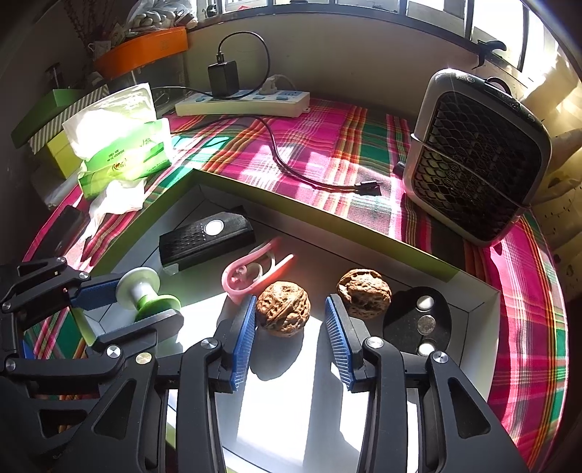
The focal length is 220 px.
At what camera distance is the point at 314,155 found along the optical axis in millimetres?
229

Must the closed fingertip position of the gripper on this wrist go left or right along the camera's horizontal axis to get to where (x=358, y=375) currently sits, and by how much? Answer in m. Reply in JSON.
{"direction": "right", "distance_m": 0.023}

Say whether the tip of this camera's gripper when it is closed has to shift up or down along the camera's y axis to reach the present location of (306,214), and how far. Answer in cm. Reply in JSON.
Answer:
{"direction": "up", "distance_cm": 5.5}

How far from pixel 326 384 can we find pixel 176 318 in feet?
0.288

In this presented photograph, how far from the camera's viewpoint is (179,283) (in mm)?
139

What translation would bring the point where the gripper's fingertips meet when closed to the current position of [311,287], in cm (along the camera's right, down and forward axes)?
(1.3, -0.9, 0.8)

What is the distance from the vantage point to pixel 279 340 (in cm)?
11.8

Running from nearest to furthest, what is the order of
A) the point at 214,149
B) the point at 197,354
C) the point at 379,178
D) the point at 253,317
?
1. the point at 197,354
2. the point at 253,317
3. the point at 379,178
4. the point at 214,149

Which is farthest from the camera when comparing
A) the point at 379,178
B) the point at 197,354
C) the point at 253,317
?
the point at 379,178

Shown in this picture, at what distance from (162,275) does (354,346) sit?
13.6 cm

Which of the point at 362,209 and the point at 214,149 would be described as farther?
the point at 214,149

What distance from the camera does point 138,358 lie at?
6.2 cm

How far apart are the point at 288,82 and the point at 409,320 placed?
1.409 ft

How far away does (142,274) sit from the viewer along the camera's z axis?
0.110 m

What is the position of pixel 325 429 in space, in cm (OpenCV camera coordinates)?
(1.9, 9.7, 8.6)

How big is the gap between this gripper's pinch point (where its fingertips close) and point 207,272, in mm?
61

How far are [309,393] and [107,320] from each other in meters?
0.147

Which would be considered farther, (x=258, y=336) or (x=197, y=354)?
(x=258, y=336)

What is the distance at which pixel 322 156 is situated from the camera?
0.228 metres

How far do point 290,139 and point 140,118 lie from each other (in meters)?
0.196

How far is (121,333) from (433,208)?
0.228m

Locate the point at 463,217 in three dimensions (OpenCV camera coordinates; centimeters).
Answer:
(14.2, -2.2, 14.1)

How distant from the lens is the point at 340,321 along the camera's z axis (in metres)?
0.092

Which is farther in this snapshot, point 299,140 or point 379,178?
point 299,140

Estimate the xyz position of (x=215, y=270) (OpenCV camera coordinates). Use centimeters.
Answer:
(-5.0, 1.8, 14.5)

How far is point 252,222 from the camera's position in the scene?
16.7 centimetres

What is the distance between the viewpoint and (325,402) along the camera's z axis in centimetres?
9.6
